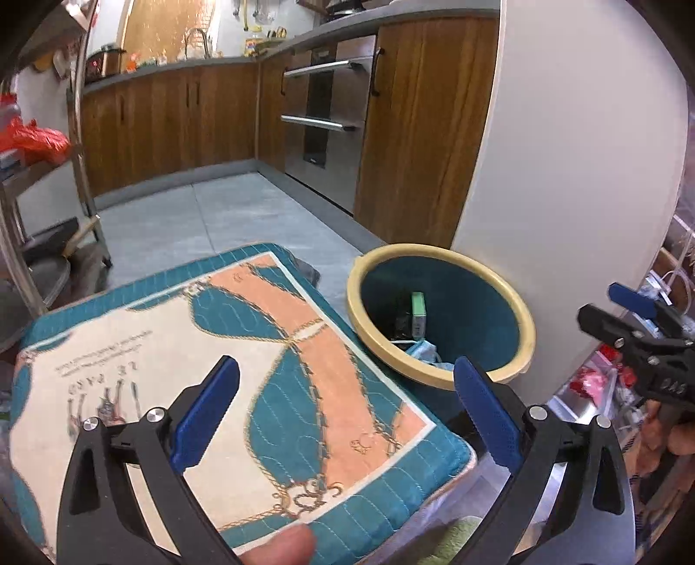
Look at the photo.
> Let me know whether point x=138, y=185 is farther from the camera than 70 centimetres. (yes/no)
yes
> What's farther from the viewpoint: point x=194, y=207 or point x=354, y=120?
point x=194, y=207
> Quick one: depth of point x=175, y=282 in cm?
32.8
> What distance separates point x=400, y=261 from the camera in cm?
40.4
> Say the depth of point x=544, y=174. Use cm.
26.3
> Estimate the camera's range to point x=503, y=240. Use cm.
35.5
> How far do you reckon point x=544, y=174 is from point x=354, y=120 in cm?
59.9
